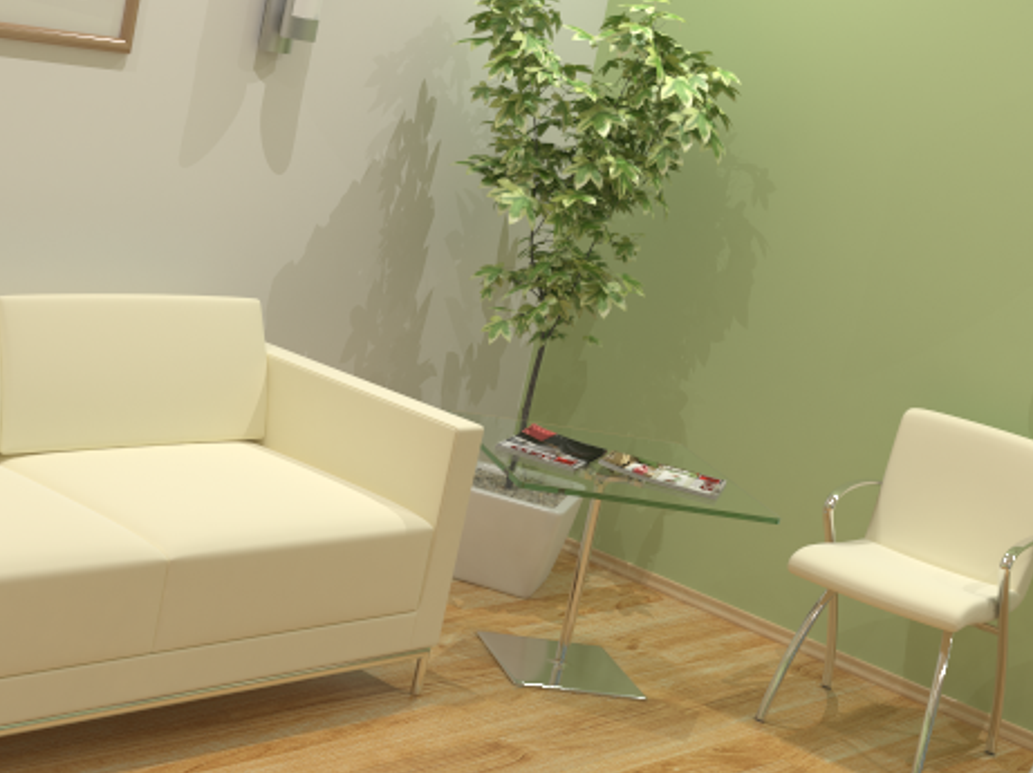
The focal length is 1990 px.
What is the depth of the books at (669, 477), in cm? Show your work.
Endpoints: (601, 459), (722, 491)
True size ≈ 34.5 cm
Apparent size = √((722 - 601)² + (491 - 459)²) = 125 px
Distance from the camera = focal length × true size / apparent size = 1990 × 34.5 / 125 = 549.2 cm
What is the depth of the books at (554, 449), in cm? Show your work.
Endpoints: (511, 436), (601, 457)
True size ≈ 25.6 cm
Apparent size = √((601 - 511)² + (457 - 436)²) = 92 px
Distance from the camera = focal length × true size / apparent size = 1990 × 25.6 / 92 = 553.7 cm
